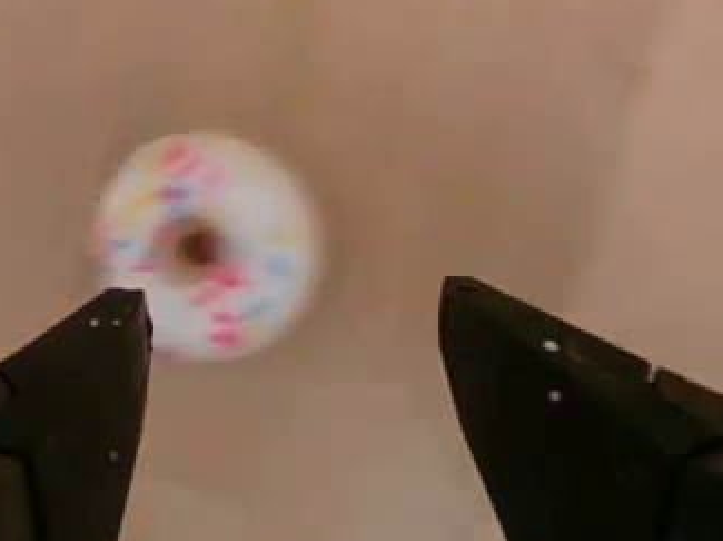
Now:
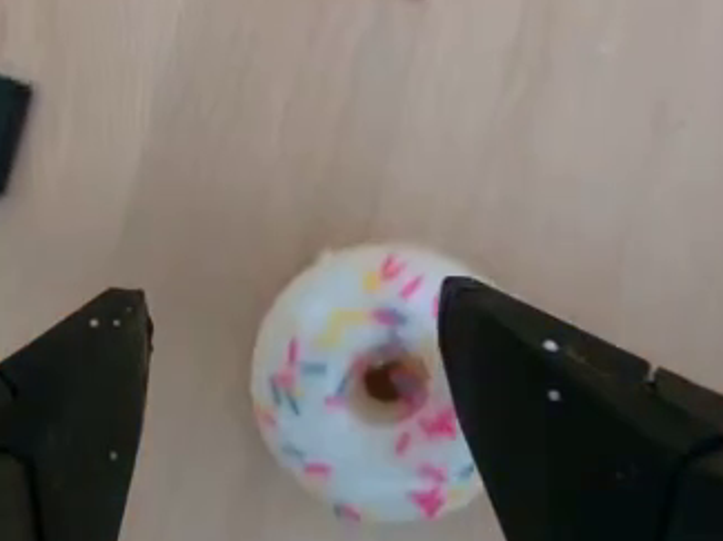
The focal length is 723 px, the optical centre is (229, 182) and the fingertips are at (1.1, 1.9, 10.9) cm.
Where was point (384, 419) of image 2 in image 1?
[189, 279]
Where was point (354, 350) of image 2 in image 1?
[155, 224]
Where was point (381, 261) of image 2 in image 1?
[172, 149]
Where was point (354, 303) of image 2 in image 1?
[151, 187]
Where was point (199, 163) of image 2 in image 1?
[24, 80]
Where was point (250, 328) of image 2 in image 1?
[81, 210]
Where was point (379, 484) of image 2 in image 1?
[187, 329]
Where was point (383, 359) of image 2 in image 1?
[185, 230]
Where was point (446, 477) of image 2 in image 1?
[238, 320]
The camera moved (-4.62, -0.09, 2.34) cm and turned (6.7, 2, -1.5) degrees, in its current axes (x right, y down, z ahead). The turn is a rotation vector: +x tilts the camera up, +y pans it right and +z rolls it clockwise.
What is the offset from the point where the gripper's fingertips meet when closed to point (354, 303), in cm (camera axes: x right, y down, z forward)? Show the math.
Same point in image 1: (151, 187)
Lens distortion: small
Without the rotation = (151, 187) rotated by (-6.7, -2, 1.5) degrees = (123, 270)
Parallax in x = 123 - 354 = -231 px
Pixels from centre = 123 - 229 = -106 px
Depth = (focal length * move right - pixels from centre * move ahead) / parallax = (723 * (-4.62) - (-106) * 2.34) / (-231) = (-3340.26 - (-248.04)) / (-231) = -3092.22 / (-231) = 13.4 cm
Right of the camera = (x - centre x) * depth / focal length = (354 - 229) * 13.4 / 723 = 2.3 cm
Down from the camera = (y - centre y) * depth / focal length = (303 - 182) * 13.4 / 723 = 2.2 cm
Offset = (right, down, depth) - fingertips = (2.3, 2.2, 13.4) - (1.1, 1.9, 10.9) = (1.2, 0.3, 2.5) cm
Between the fingers? no
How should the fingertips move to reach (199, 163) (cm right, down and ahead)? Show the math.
Same point in image 1: (24, 80)
Lens distortion: small
Without the rotation = (24, 80) rotated by (-6.7, -2, 1.5) degrees = (0, 159)
Parallax in x = 0 - 199 = -199 px
Pixels from centre = 0 - 229 = -229 px
Depth = (focal length * move right - pixels from centre * move ahead) / parallax = (723 * (-4.62) - (-229) * 2.34) / (-199) = (-3340.26 - (-535.86)) / (-199) = -2804.4 / (-199) = 14.1 cm
Right of the camera = (x - centre x) * depth / focal length = (199 - 229) * 14.1 / 723 = -0.6 cm
Down from the camera = (y - centre y) * depth / focal length = (163 - 182) * 14.1 / 723 = -0.4 cm
Offset = (right, down, depth) - fingertips = (-0.6, -0.4, 14.1) - (1.1, 1.9, 10.9) = (-1.7, -2.3, 3.2) cm
Between the fingers? no
